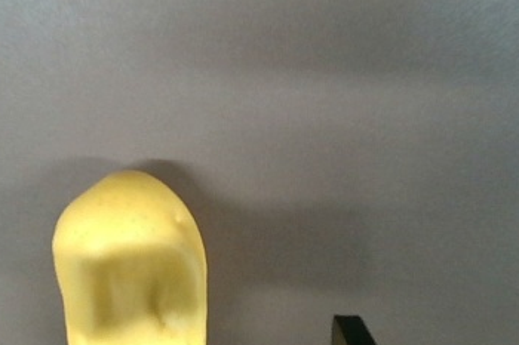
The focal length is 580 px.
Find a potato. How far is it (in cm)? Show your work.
Location: (131, 296)
Edge pixels: (64, 312), (206, 288)
Apparent span = √((206 − 64)² + (312 − 288)²) = 144 px
Real span ≈ 4.8 cm
Distance = focal length × real span ÷ apparent span = 580 × 4.8 ÷ 144 = 19.3 cm
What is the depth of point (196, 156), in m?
0.224
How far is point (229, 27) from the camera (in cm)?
21.2
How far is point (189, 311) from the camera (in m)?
0.189
